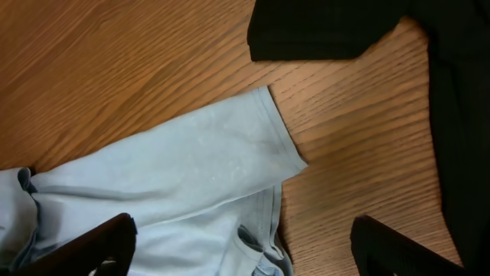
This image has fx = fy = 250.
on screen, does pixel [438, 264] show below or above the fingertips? Pixel [438, 264] appears below the fingertips in the image.
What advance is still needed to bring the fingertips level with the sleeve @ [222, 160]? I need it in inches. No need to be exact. 6 inches ahead.
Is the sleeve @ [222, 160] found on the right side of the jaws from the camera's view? no
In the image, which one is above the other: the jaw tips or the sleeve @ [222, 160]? In the image, the sleeve @ [222, 160] is above the jaw tips.
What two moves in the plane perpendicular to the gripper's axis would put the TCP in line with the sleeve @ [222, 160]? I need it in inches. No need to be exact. It's 1 inch to the left and 2 inches down in the gripper's frame.
